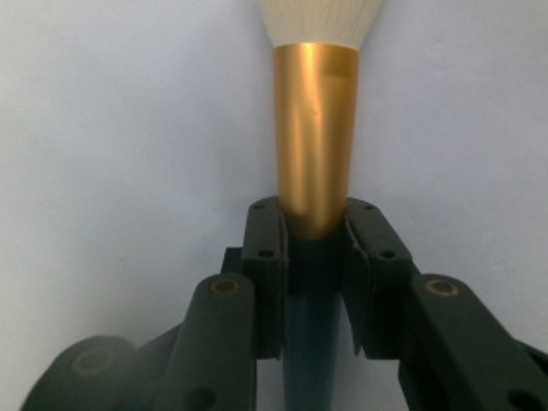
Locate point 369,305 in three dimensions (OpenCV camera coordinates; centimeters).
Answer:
(1.8, 1.9, 7.1)

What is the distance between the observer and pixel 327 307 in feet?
0.279

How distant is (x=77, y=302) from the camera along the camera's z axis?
0.117 meters

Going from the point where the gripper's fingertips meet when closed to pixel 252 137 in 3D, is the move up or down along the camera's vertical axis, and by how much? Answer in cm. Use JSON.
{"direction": "up", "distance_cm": 2.6}

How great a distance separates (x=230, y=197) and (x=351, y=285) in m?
0.047

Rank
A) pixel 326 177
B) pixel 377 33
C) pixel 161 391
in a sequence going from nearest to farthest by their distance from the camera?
pixel 161 391 < pixel 326 177 < pixel 377 33

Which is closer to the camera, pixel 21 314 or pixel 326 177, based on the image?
pixel 326 177

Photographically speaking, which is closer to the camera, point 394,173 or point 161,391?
point 161,391

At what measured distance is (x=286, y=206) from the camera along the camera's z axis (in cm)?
8.1

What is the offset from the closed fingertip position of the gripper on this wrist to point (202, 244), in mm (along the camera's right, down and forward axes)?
(-31, 5, 0)

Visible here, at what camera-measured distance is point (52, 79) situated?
0.350 ft

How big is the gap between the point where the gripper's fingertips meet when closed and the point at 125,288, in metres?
0.059

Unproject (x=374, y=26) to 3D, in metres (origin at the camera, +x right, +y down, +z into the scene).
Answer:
(0.028, -0.049, 0.102)

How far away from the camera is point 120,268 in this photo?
0.114 metres

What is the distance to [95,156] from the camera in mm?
110

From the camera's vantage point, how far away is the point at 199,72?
0.344ft

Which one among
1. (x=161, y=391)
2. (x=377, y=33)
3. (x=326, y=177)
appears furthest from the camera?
(x=377, y=33)

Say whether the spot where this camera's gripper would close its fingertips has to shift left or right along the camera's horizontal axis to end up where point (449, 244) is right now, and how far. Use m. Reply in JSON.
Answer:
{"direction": "right", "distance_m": 0.042}

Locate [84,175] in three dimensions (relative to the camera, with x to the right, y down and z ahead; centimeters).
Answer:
(-5.6, -0.9, 11.1)

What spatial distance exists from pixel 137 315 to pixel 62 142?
5.7 cm

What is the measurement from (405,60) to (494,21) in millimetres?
26

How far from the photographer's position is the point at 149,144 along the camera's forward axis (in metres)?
0.108

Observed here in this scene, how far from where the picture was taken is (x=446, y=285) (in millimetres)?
69

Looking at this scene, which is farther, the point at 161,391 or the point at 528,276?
the point at 528,276

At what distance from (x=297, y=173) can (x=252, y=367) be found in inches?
1.54

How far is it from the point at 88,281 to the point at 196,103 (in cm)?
6.4

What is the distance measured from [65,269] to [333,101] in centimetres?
9.6
